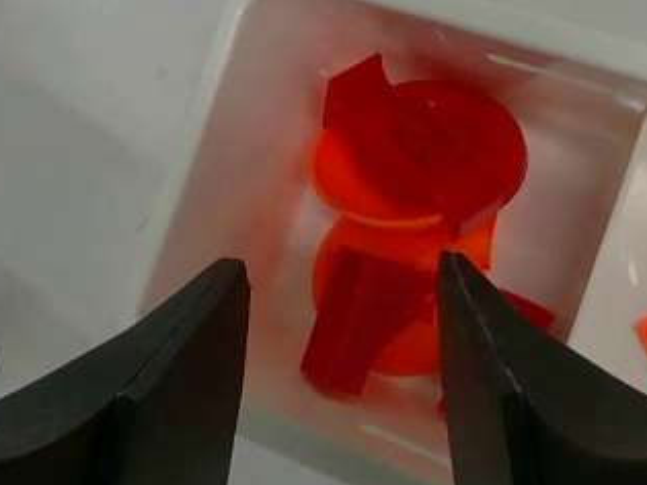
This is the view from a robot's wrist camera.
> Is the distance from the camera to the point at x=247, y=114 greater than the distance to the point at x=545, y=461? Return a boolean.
true
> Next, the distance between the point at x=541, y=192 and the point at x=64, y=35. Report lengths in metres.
around 0.155 m
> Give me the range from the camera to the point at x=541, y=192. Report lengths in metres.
around 0.208 m
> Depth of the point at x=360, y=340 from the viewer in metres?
around 0.189 m
